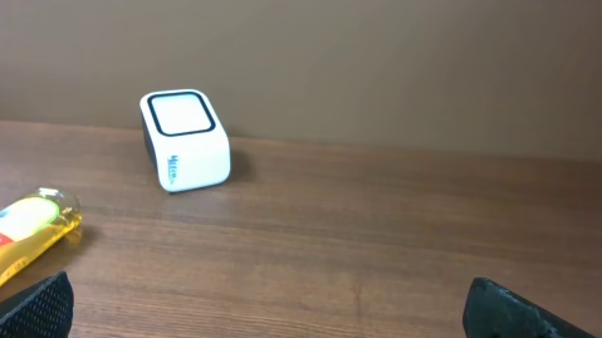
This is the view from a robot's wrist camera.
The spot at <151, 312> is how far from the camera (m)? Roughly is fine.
0.32 meters.
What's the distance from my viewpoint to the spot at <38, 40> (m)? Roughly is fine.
0.56 meters.
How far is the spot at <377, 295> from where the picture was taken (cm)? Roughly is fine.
36 centimeters.
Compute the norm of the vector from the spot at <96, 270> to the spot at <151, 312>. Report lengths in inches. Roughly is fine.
3 inches.
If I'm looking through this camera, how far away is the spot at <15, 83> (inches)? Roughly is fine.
23 inches.
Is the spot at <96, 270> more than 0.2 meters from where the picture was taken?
Yes.
